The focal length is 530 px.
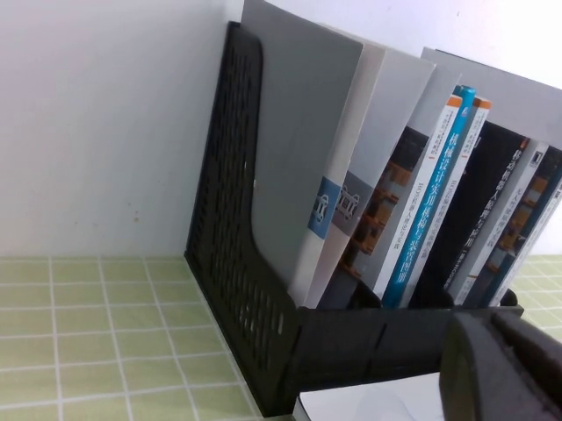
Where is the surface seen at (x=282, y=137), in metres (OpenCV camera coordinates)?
(0.000, -0.066, 0.447)

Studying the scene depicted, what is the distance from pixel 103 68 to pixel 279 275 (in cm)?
27.7

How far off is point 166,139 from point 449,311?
0.346 m

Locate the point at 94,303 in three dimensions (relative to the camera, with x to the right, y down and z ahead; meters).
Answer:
(-0.188, 0.087, 0.537)

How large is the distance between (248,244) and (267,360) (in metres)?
0.109

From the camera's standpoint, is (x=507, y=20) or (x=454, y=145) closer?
(x=454, y=145)

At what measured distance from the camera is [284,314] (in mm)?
431

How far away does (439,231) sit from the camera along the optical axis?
53.3 centimetres

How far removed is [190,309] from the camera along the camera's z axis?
0.567 meters

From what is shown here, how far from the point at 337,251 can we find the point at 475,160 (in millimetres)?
173

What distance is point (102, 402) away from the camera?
42.3cm

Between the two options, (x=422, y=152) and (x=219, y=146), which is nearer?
(x=422, y=152)

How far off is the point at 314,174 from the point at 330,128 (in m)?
0.039

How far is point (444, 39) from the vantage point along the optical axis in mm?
663

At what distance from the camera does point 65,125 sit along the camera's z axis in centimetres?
54.4

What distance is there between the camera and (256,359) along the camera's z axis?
472mm

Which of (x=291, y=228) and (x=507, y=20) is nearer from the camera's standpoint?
(x=291, y=228)

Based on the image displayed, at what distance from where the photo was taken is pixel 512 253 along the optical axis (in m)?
0.511

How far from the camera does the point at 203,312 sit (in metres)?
0.568

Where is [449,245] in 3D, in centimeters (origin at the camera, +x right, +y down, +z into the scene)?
(16.4, 2.8, 52.7)

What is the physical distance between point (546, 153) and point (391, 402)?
0.862ft
